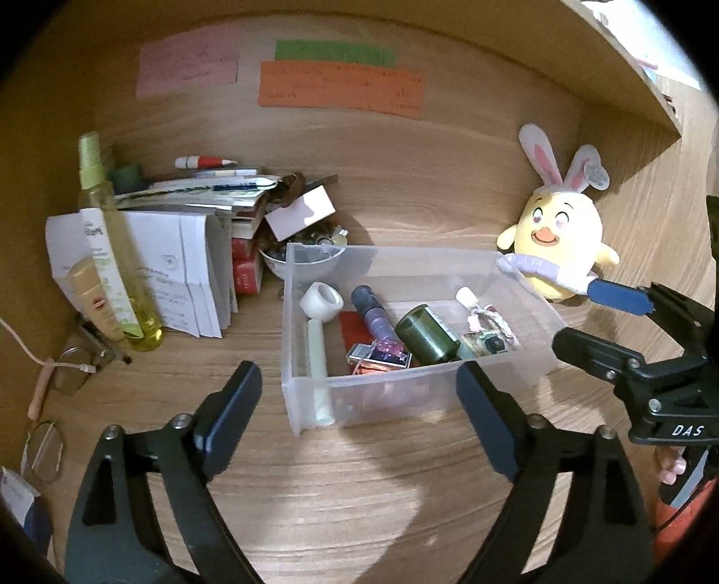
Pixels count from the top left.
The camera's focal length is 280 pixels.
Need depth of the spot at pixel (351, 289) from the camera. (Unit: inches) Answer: Approx. 12.2 inches.
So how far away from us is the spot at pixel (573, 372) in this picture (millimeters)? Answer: Approx. 258 millimeters.
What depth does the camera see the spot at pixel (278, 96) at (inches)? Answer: Approx. 10.3 inches.
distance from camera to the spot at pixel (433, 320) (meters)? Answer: Approx. 0.243 meters.
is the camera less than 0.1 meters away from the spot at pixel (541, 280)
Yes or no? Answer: No.
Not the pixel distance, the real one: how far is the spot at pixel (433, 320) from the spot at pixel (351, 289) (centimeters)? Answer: Approx. 10.5 centimeters.
